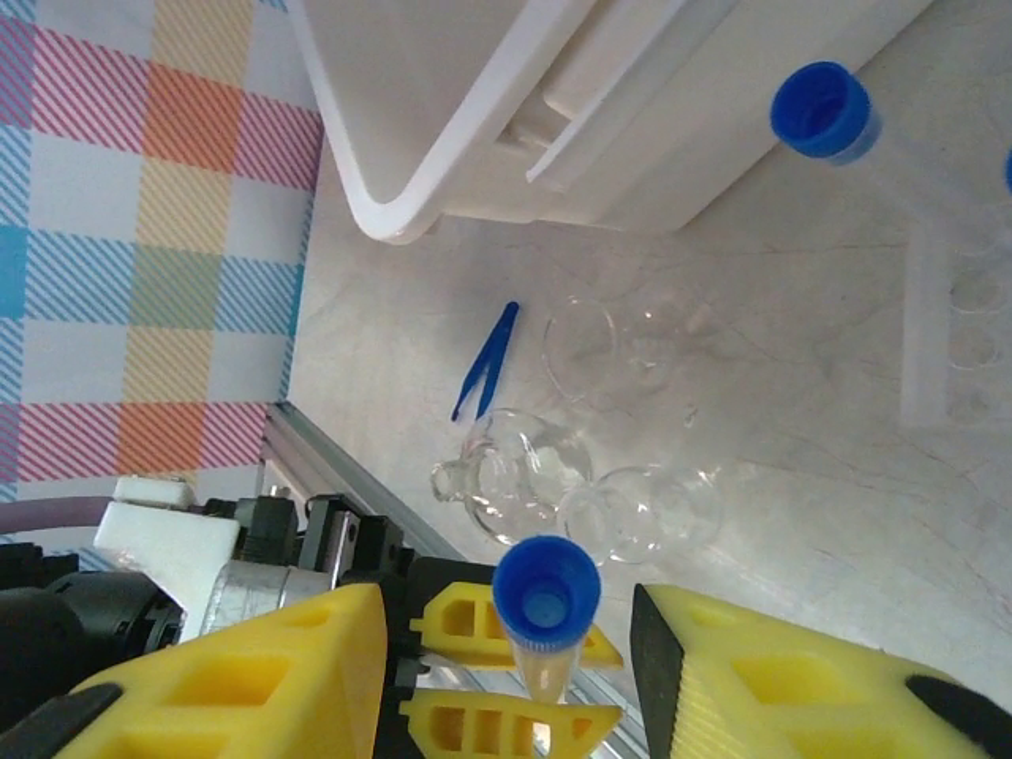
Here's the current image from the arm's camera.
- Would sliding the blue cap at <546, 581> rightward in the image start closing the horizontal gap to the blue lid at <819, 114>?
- Yes
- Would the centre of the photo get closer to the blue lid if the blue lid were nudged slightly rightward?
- No
